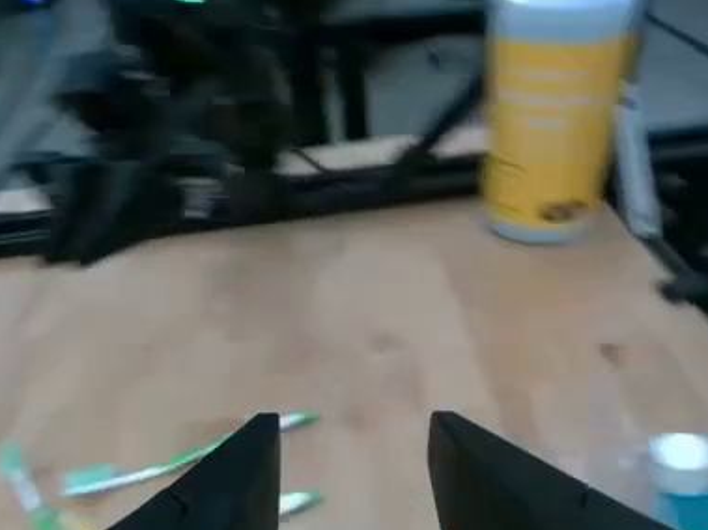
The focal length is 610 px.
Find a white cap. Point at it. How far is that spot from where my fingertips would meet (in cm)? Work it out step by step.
Where the fingertips would meet: at (350, 433), depth: about 11.0 cm
White cap: at (682, 450), depth: about 31.2 cm
Ahead = object depth - fingertip depth = 31.2 - 11.0 = 20.2 cm
Right of the fingertips: about 19.2 cm
Down from the fingertips: about 4.5 cm
Distance = sqrt(ahead^2 + right^2 + down^2) = sqrt(20.2^2 + 19.2^2 + 4.5^2) = 28.2 cm
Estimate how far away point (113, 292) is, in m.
0.617
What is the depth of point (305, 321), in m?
0.540
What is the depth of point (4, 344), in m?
0.574
